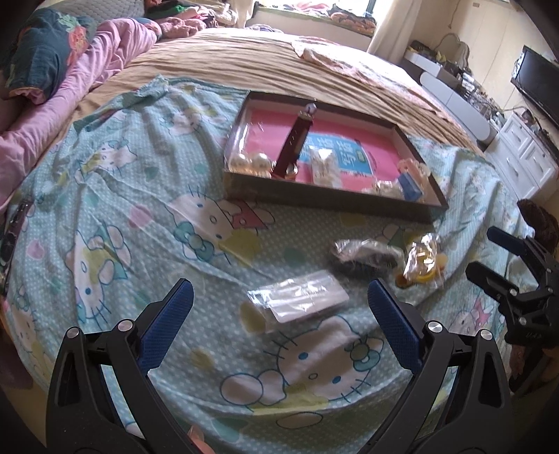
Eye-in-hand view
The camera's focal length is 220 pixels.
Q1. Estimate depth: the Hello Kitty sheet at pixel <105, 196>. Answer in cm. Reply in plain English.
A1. The distance between the lens and the Hello Kitty sheet at pixel <105, 196> is 20 cm.

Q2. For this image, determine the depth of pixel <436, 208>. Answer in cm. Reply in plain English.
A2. Relative to the camera, pixel <436, 208> sits at a depth of 23 cm.

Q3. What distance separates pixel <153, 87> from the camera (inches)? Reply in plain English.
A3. The depth of pixel <153, 87> is 14 in.

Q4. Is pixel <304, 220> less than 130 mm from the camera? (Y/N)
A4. N

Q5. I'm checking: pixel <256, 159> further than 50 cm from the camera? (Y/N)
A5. N

